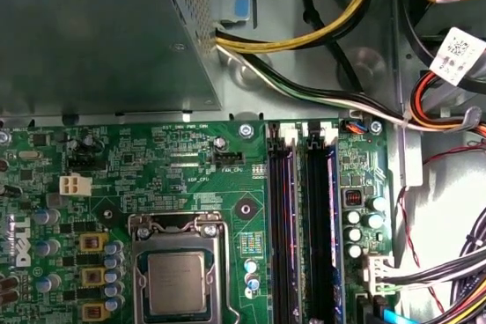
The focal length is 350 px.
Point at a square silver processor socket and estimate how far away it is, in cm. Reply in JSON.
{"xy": [177, 274], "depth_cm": 18.4}
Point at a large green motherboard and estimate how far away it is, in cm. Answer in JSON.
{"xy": [139, 284], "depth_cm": 18.3}
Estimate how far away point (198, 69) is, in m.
0.146
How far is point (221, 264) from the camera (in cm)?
18.9
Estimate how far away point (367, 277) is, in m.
0.173
